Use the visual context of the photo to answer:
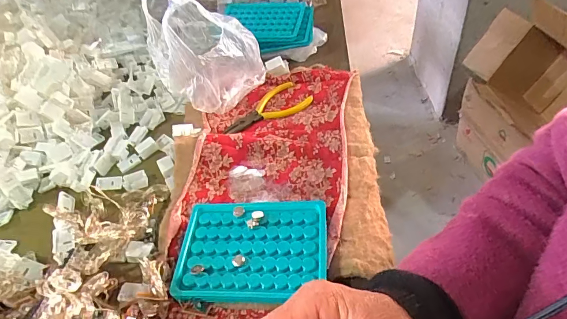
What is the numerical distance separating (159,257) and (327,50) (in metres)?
0.385

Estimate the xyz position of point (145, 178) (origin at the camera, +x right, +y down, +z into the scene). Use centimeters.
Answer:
(-16.2, 2.2, 45.0)

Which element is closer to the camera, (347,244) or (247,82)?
(347,244)

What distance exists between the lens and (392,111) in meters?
1.501

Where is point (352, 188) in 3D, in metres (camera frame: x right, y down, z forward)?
(0.072, 0.030, 0.401)

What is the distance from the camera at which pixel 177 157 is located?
1.447 ft

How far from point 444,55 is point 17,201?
127.9 centimetres

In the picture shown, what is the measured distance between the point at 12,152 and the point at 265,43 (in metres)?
0.367

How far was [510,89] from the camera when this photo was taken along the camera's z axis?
3.693 ft

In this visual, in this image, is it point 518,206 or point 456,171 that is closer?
point 518,206

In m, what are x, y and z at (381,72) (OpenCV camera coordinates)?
(0.425, -0.375, 1.660)

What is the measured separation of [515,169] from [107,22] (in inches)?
26.91

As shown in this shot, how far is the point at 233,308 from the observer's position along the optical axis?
32.9cm

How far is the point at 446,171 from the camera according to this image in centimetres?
128.5

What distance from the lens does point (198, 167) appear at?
437 mm

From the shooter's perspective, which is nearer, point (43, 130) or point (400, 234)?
point (43, 130)

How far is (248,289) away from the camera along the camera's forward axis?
1.075 ft

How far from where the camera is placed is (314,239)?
0.347 meters

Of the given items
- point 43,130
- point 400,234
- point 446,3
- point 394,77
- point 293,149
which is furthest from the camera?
point 394,77

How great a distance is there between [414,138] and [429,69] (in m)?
0.289

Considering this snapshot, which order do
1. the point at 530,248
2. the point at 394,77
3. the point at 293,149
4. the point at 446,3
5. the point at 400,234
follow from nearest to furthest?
the point at 530,248 < the point at 293,149 < the point at 400,234 < the point at 446,3 < the point at 394,77

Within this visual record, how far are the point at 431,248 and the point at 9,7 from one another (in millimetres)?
707

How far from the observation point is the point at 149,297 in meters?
0.320
